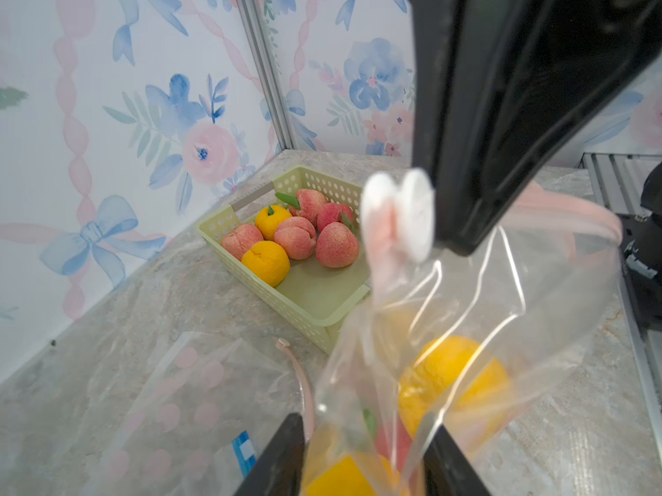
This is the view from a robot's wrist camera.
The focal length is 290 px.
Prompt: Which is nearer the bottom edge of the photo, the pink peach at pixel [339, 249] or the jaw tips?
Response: The jaw tips.

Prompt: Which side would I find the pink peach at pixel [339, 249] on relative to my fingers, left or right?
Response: Left.

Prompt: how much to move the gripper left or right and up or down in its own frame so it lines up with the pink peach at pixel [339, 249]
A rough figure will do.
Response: 35 millimeters to the left, 90 millimeters down.

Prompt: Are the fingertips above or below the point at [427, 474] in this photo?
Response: Above.

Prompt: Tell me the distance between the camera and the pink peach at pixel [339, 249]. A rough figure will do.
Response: 416 millimeters.

